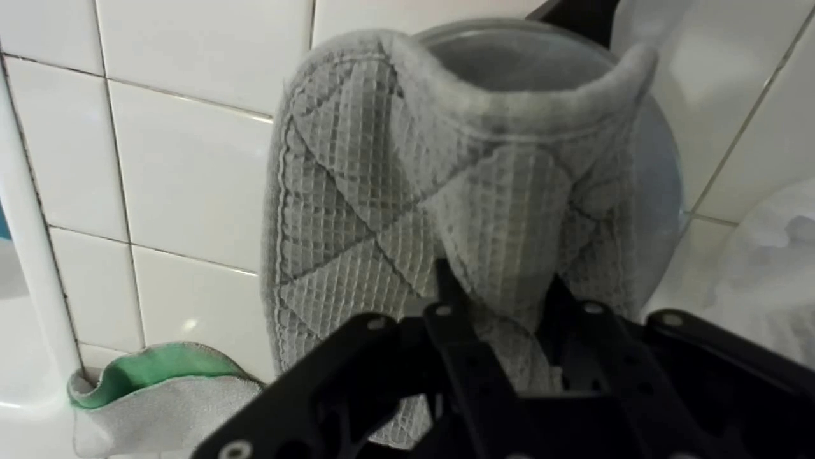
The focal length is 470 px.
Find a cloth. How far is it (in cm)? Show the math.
Location: (174, 387)
Edge pixels: (73, 407), (260, 387)
Apparent size = sqrt((260 - 73)^2 + (407 - 387)^2) = 188 px
Physical size: about 15.0 cm
Depth = focal length * physical size / apparent size = 470 * 15.0 / 188 = 37.5 cm
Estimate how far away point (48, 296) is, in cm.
35.1
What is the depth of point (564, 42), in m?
0.150
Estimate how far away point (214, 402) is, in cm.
37.7
